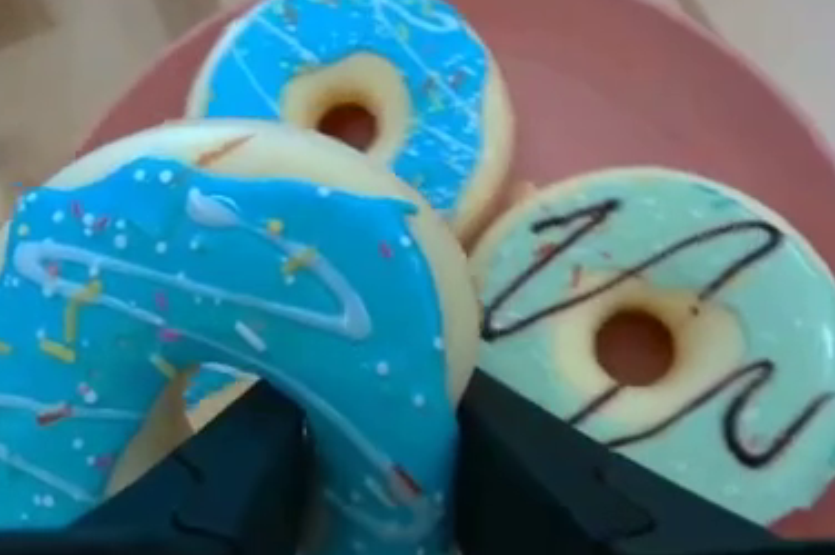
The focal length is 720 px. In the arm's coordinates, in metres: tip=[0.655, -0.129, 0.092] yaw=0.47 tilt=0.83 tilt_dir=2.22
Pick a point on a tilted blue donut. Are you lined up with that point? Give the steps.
Tilted blue donut: pixel (240, 347)
Where the gripper would land if it went straight down: (377, 399)
Gap right in the image ≈ -0.015 m
Gap up in the image ≈ 0.000 m
Image right, in the arm's axes = (cos(yaw), sin(yaw)) = (cos(0.47), sin(0.47)) = (0.892, 0.453)
Image up, in the arm's axes = (-sin(yaw), cos(yaw)) = (-0.453, 0.892)
Move = gap right · image right + gap up · image up = -0.015 · (0.892, 0.453) + 0.000 · (-0.453, 0.892) = (-0.013, -0.007) m
New position = tip + move = (0.655, -0.129) + (-0.013, -0.007) = (0.642, -0.136) m
Distance to move = √((-0.013)² + (-0.007)²) = 0.015 m
Lined up (within 0.02 m)? 0.015 < 0.02, so yes
